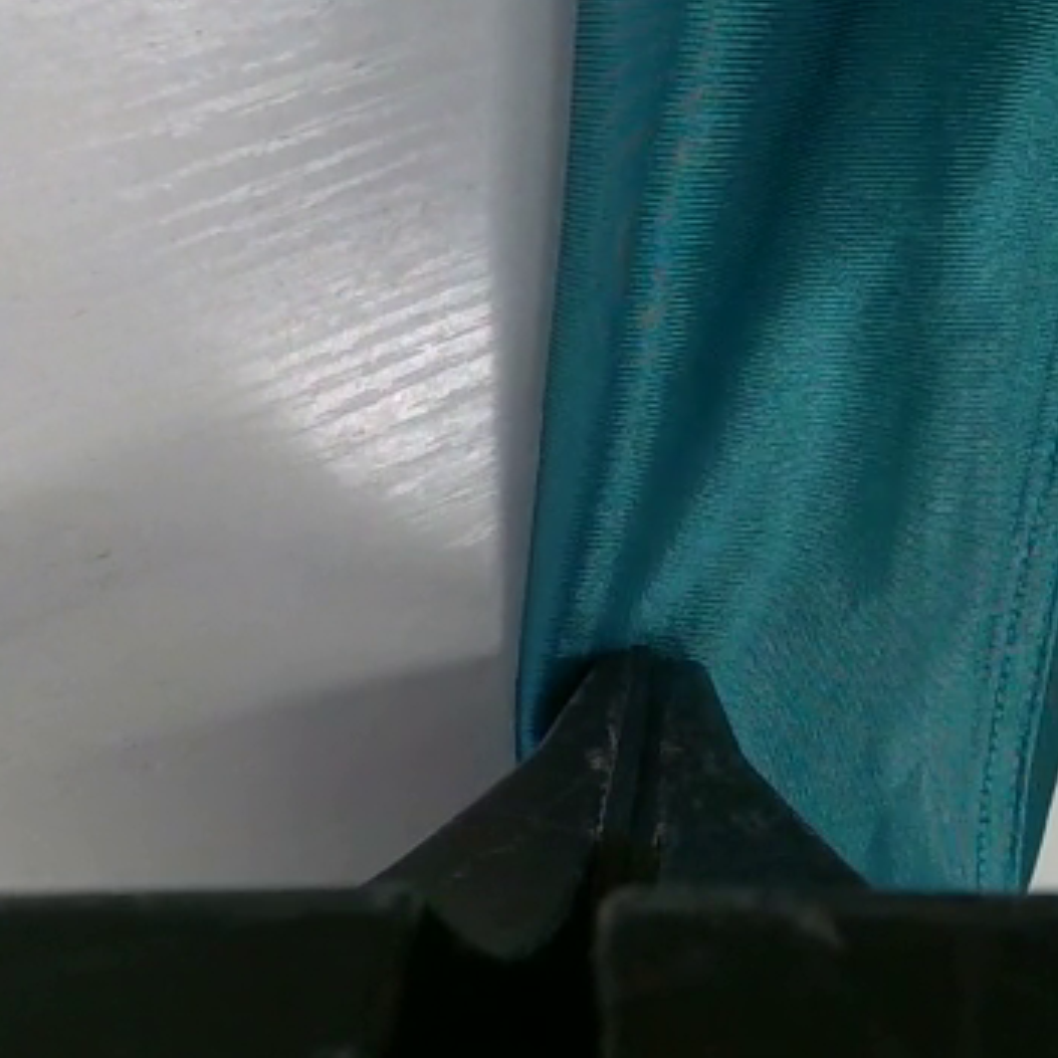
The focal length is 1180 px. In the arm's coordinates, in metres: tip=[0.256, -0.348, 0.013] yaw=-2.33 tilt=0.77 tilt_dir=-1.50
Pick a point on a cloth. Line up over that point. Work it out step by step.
Cloth: at (908, 58)
Going straight down, the gripper lands at: (623, 658)
Error right in the picture ≈ 0.041 m
Error up in the picture ≈ 0.073 m
Picture right, in the arm's axes = (cos(yaw), sin(yaw)) = (cos(-2.33), sin(-2.33)) = (-0.688, -0.725)
Picture up, in the arm's axes = (-sin(yaw), cos(yaw)) = (0.725, -0.688)
Move = error right × picture right + error up × picture up = 0.041 × (-0.688, -0.725) + 0.073 × (0.725, -0.688) = (0.025, -0.080) m
New position = tip + move = (0.256, -0.348) + (0.025, -0.080) = (0.281, -0.428) m
Length of the move = √(0.025² + (-0.080)²) = 0.084 m
Lined up before moving (within 0.02 m)? 0.084 ≥ 0.02, so no
